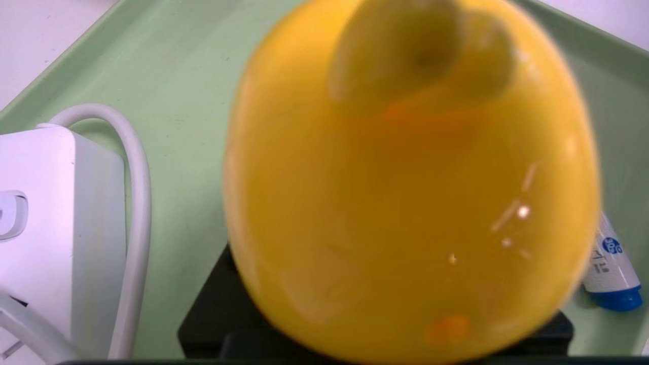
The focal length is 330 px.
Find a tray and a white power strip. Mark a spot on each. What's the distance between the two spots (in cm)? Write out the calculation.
Tray: at (154, 64), depth ≈ 16.4 cm
White power strip: at (62, 173), depth ≈ 11.5 cm
Offset across the image ≈ 5.7 cm
Depth offset = 16.4 − 11.5 = 4.9 cm
Straight-line distance = √(offset across the image² + depth offset²) = √(5.7² + 4.9²) = 7.5 cm
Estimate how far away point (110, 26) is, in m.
0.16
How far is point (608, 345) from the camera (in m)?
0.12
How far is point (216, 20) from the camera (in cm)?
17.1
